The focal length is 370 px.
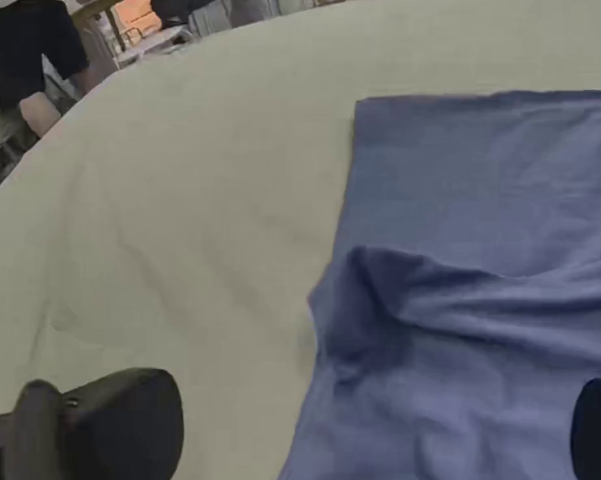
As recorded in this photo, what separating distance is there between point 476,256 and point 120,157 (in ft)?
1.469

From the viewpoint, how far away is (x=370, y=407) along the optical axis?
0.162 m

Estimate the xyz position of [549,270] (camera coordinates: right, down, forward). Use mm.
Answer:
(134, 20, 171)

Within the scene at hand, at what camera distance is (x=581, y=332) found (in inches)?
5.58

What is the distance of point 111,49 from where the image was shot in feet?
7.388

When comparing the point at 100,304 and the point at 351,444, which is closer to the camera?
the point at 351,444

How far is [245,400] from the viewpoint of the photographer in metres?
0.187

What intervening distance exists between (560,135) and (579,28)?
31.4 cm

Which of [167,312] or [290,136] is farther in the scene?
[290,136]

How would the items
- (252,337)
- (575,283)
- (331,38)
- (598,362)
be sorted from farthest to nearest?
(331,38) > (252,337) > (575,283) > (598,362)

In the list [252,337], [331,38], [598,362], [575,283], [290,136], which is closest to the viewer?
[598,362]

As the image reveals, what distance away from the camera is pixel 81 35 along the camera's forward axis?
1918 mm

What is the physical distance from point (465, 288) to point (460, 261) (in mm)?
21

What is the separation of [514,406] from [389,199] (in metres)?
0.158

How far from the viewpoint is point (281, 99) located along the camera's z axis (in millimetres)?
420

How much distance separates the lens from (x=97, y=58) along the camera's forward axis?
2101 mm

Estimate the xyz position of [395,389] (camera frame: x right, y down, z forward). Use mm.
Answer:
(42, 72, 163)

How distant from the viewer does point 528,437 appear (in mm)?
124

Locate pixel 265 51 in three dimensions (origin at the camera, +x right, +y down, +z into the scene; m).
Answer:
(-0.072, -0.323, 0.590)

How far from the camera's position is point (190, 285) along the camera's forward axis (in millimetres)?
257

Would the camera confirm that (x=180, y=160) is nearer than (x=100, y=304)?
No

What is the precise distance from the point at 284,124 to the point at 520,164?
0.236m

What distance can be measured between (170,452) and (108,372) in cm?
17.5
